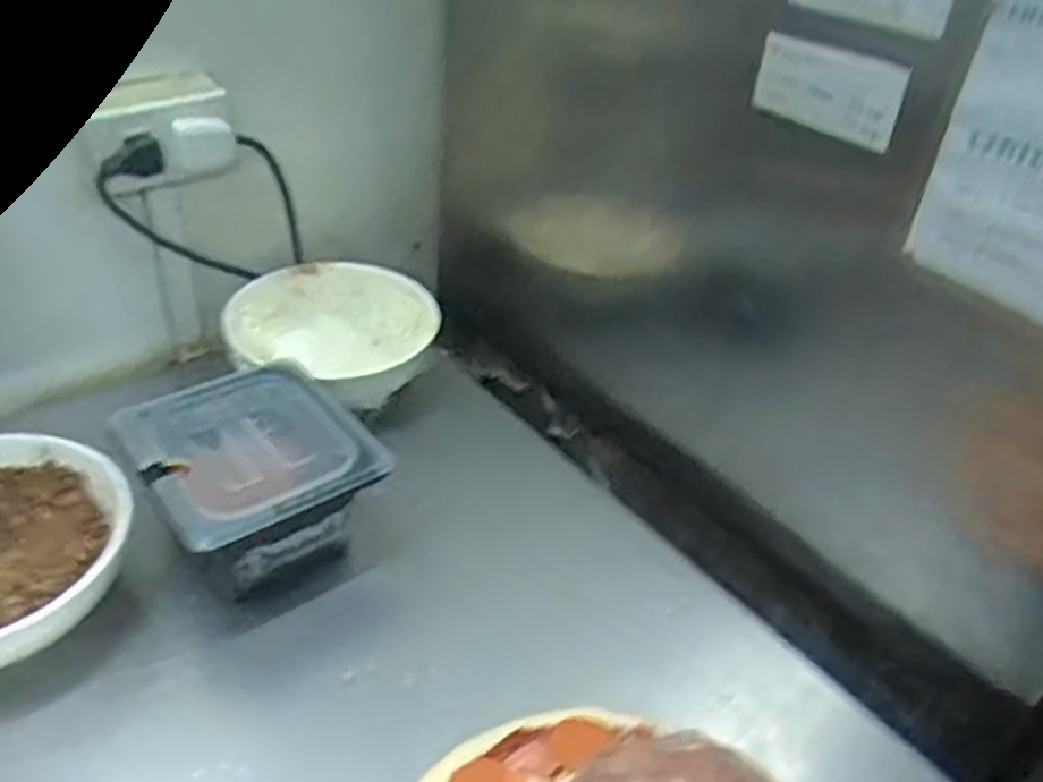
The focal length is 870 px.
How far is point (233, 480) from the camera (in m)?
0.636
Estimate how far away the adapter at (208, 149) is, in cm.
73.9
